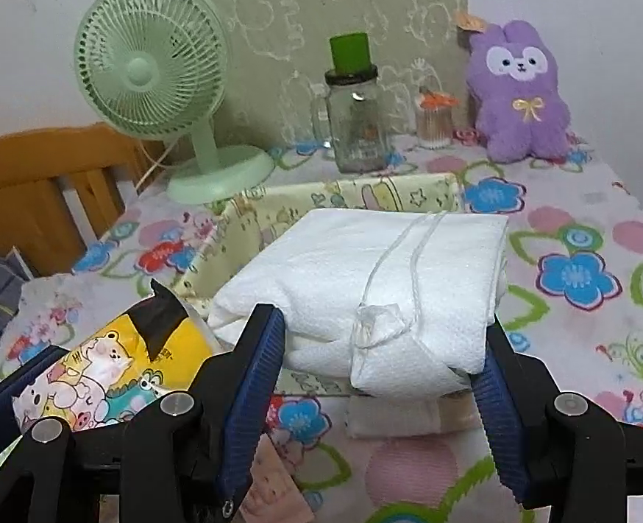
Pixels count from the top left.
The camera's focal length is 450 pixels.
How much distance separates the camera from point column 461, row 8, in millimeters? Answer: 587 mm
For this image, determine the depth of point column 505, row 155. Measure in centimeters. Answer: 56.0 cm
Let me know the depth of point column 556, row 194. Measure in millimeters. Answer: 482 mm
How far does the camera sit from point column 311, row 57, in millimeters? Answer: 670 mm
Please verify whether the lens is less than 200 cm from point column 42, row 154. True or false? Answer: true
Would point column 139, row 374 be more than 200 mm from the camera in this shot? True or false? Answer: false
